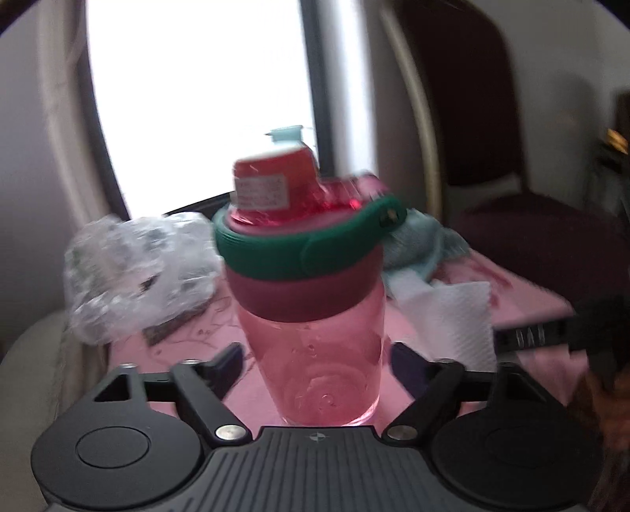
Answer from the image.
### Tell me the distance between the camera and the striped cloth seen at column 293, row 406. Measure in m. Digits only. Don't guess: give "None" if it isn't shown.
None

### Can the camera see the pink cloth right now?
yes

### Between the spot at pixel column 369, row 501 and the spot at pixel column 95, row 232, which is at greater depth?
spot at pixel column 95, row 232

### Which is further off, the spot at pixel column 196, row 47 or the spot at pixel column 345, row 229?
spot at pixel column 196, row 47

